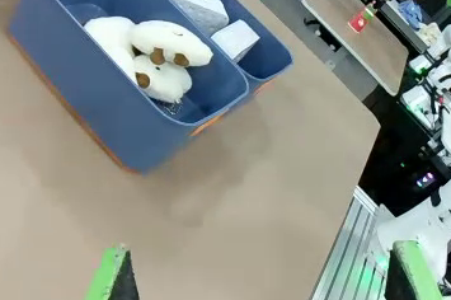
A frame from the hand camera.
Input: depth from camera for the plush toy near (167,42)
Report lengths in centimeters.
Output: approximately 53.3 cm
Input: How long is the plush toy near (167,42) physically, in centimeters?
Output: approximately 9.7 cm
